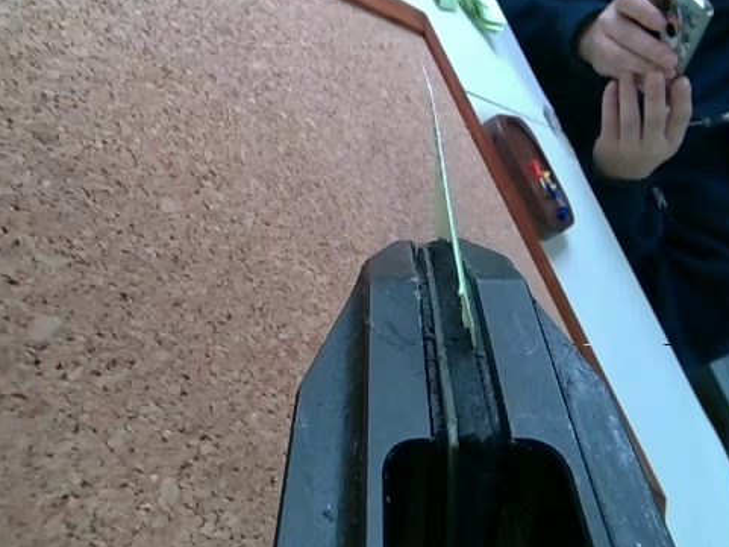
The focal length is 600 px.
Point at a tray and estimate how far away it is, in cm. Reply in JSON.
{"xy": [528, 176], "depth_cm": 37.7}
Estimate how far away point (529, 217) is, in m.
0.367
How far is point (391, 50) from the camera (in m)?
0.288
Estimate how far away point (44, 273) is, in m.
0.100
